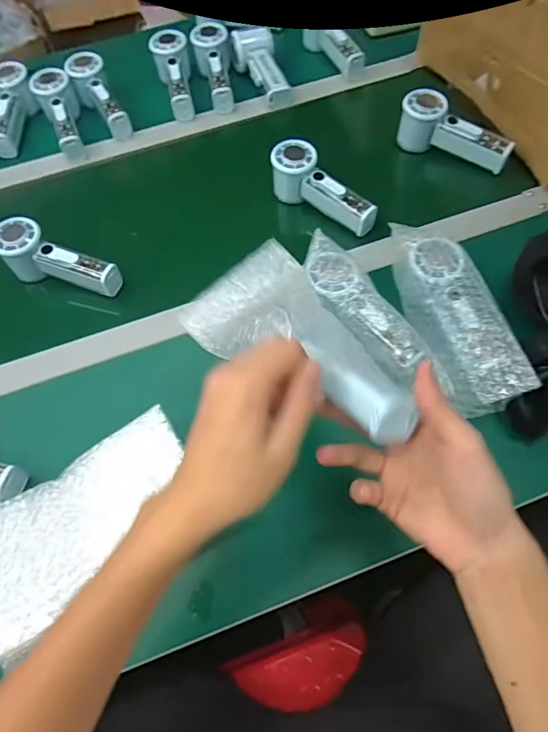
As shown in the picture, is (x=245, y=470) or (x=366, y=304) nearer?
(x=245, y=470)

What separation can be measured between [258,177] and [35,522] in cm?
60.9

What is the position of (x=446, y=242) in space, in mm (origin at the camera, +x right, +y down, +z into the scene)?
(181, -130, 495)

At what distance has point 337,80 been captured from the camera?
742 millimetres

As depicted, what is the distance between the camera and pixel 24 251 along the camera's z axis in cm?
55.2

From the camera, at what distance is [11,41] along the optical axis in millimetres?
1505

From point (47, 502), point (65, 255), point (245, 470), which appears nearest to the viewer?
point (245, 470)

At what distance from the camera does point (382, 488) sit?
343 mm

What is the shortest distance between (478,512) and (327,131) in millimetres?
906

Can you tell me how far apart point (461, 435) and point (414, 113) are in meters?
0.503

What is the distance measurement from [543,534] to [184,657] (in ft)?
1.375

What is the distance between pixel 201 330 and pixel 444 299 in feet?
0.804

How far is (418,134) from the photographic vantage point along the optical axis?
63.9cm

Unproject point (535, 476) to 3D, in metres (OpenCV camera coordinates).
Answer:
(0.251, 0.106, 0.453)

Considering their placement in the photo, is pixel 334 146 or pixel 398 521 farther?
pixel 334 146

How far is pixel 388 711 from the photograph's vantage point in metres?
0.423

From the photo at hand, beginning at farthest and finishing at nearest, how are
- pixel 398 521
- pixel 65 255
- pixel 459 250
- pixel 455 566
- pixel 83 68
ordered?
pixel 83 68, pixel 65 255, pixel 459 250, pixel 398 521, pixel 455 566

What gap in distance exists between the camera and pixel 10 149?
68.2 cm

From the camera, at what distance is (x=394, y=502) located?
0.340 m

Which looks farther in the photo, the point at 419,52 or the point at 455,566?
the point at 419,52

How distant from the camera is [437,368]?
46.1cm

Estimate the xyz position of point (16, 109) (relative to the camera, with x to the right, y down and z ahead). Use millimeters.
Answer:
(-387, -384, 707)

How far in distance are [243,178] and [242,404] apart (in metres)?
0.600
